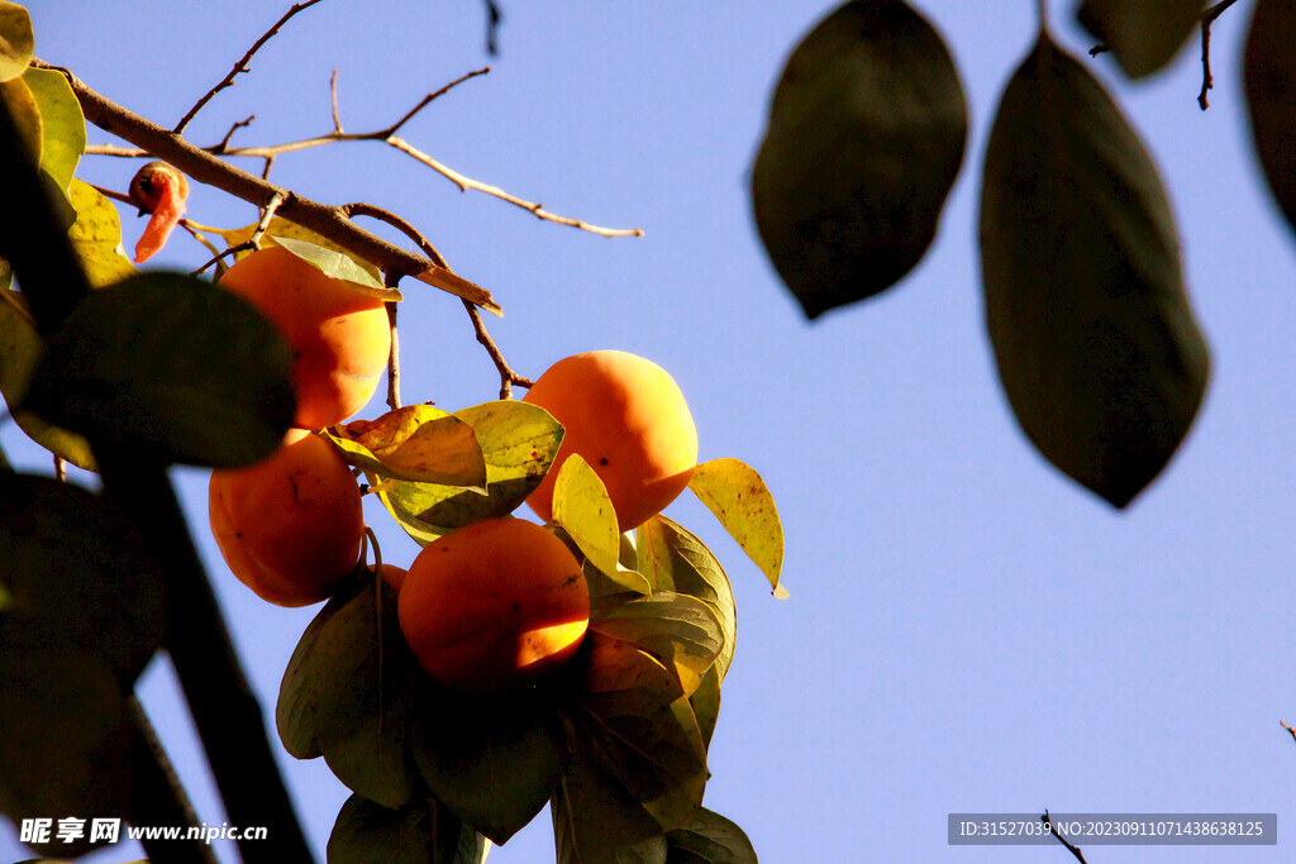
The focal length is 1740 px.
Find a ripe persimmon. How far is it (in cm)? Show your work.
Position in the image: (494, 605)
Edges: (400, 628), (585, 585)
Apparent size = √((585 - 400)² + (628 - 585)²) = 190 px
Actual size ≈ 7.2 cm
Distance from the camera = focal length · actual size / apparent size = 1740 · 7.2 / 190 = 65.9 cm
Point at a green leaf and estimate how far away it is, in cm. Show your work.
Position in the image: (1085, 282)
Edges: (1042, 34), (1128, 500)
Apparent size = √((1128 - 1042)² + (500 - 34)²) = 474 px
Actual size ≈ 10.8 cm
Distance from the camera = focal length · actual size / apparent size = 1740 · 10.8 / 474 = 39.6 cm
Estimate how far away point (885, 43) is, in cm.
41.4
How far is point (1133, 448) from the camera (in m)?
0.395
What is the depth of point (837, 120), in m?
0.410
